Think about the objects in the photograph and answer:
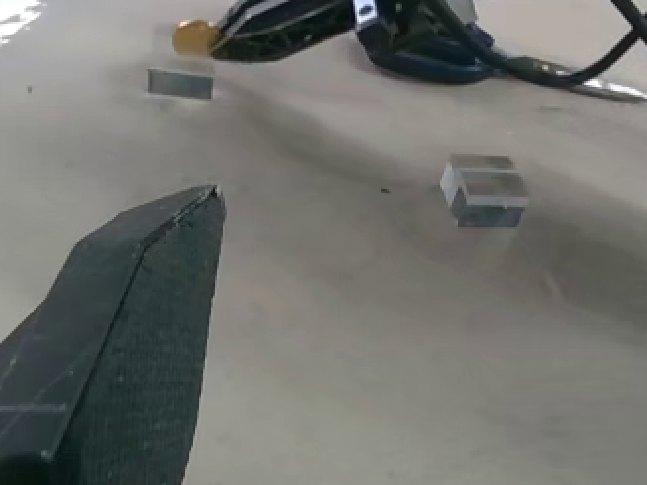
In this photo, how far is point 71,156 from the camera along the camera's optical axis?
307 millimetres

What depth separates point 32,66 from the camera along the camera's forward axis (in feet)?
1.131

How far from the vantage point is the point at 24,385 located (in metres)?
0.064

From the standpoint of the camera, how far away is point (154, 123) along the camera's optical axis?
1.098ft

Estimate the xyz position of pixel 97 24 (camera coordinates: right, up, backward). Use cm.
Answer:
(-10.9, 10.6, -38.0)

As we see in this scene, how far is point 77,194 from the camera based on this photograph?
0.960 feet

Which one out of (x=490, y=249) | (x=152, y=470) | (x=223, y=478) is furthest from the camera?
(x=490, y=249)

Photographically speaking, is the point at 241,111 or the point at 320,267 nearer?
the point at 320,267

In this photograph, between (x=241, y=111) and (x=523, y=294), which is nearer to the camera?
(x=523, y=294)

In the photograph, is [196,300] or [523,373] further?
[523,373]

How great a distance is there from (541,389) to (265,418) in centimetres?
9.5

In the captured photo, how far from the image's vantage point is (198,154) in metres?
0.325

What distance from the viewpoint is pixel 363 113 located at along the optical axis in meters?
0.376

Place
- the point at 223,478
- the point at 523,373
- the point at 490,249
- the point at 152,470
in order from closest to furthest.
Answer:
the point at 152,470 → the point at 223,478 → the point at 523,373 → the point at 490,249

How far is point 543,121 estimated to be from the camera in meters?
0.402

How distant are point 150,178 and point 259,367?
9.7 cm

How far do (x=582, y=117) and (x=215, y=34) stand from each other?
201 mm

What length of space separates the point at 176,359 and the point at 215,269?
0.074 ft

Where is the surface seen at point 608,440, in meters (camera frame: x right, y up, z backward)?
(0.093, -0.065, -0.255)

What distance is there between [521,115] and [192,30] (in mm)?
174

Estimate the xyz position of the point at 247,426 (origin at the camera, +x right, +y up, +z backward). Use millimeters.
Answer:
(-22, -53, -234)

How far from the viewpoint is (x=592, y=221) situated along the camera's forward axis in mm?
343

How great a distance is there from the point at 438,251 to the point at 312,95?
112 millimetres
